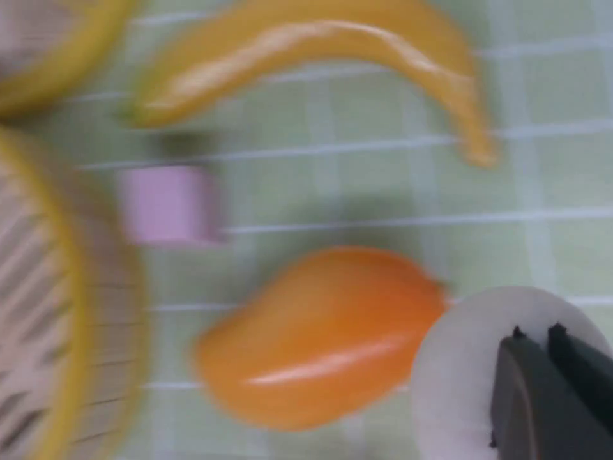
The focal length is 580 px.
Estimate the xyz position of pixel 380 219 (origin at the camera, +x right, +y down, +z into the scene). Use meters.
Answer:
(0.038, -0.005, 0.297)

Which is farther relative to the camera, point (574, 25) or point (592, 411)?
point (574, 25)

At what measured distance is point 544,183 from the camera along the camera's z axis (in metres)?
0.283

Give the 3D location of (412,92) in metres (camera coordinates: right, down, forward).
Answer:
(0.056, -0.072, 0.304)

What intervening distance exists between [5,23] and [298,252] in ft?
0.699

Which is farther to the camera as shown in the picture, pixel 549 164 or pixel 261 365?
pixel 549 164

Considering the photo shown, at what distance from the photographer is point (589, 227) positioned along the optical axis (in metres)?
0.275

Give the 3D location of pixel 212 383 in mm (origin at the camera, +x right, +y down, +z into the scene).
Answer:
(-41, 67, 253)

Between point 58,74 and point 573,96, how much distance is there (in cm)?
26.8

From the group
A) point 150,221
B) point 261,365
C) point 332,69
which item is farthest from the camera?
point 332,69

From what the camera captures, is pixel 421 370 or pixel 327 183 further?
pixel 327 183

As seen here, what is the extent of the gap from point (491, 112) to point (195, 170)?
152 mm

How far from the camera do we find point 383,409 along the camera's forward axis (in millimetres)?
280

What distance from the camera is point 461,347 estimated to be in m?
0.114

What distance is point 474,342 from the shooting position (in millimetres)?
114

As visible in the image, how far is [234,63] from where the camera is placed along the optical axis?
0.297 metres

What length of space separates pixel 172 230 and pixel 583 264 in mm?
195

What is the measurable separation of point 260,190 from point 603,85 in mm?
178

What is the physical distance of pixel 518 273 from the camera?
278 millimetres

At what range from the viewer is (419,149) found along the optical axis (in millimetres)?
299

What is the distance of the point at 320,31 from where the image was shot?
0.938 feet

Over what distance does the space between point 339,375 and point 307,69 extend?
16.9 centimetres

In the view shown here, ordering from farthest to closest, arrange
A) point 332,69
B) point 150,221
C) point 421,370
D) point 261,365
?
point 332,69 → point 150,221 → point 261,365 → point 421,370
